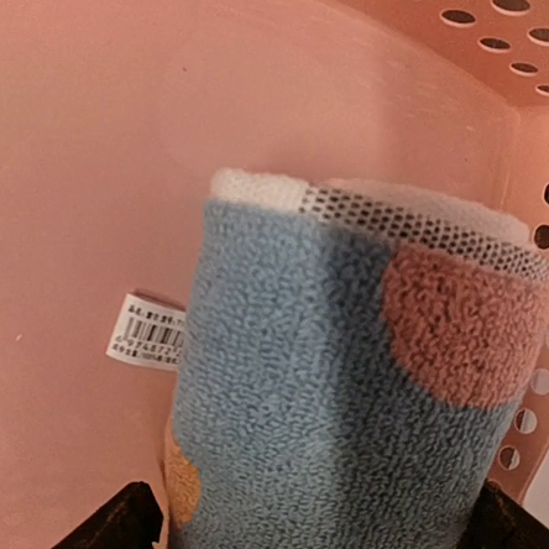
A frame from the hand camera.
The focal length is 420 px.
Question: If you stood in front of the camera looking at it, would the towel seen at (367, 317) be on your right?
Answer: no

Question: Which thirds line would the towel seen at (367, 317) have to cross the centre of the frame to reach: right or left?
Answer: left

